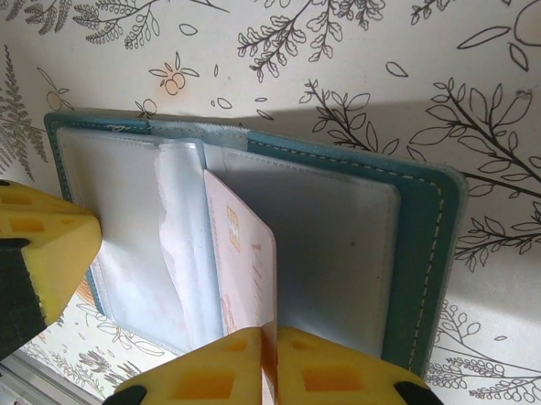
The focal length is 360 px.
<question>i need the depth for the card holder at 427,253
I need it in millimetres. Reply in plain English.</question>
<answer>95 mm, roughly.</answer>
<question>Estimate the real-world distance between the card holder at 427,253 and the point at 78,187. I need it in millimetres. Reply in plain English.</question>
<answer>That's roughly 136 mm.</answer>
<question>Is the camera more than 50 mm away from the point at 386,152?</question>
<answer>Yes.</answer>
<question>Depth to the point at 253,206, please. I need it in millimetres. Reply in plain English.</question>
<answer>Its depth is about 112 mm.</answer>
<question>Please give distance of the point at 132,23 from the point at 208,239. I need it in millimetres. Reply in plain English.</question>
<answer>Approximately 75 mm.</answer>
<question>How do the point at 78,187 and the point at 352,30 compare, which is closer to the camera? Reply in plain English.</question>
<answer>Going with the point at 352,30.</answer>
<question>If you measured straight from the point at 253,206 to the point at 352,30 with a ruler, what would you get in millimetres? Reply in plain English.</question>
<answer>Straight line: 56 mm.</answer>
